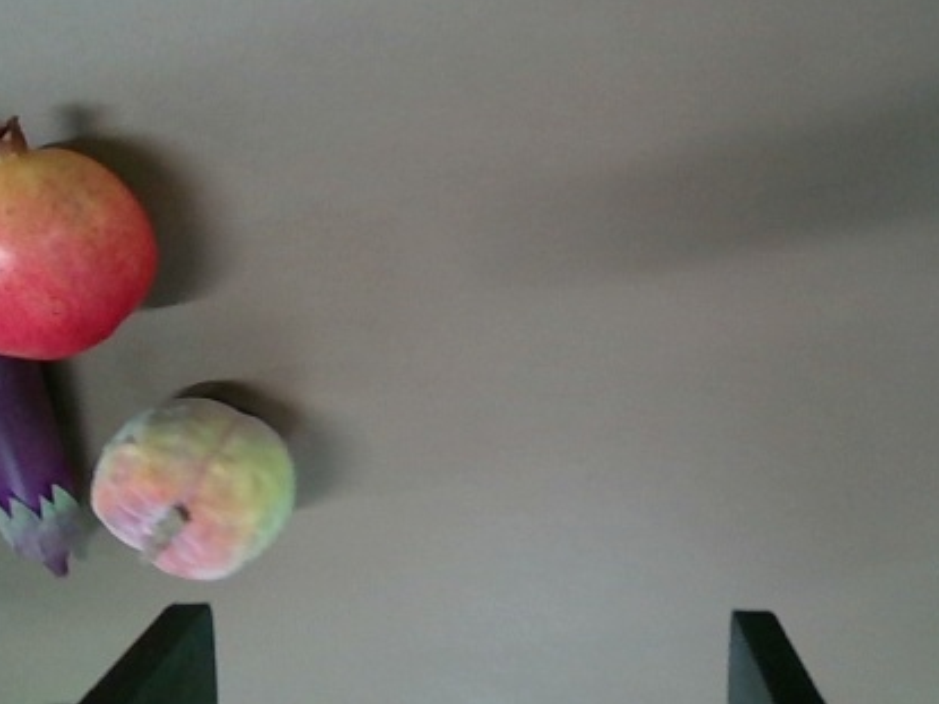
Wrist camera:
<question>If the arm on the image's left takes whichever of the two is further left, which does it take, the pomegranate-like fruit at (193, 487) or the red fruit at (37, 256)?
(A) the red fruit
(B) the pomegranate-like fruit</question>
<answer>(A) the red fruit</answer>
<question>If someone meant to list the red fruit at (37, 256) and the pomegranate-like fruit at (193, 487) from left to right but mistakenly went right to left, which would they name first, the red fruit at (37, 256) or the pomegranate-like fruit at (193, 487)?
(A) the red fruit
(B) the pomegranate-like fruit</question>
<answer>(B) the pomegranate-like fruit</answer>
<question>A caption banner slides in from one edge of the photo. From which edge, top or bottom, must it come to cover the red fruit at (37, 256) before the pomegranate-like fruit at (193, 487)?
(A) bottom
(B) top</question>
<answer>(B) top</answer>
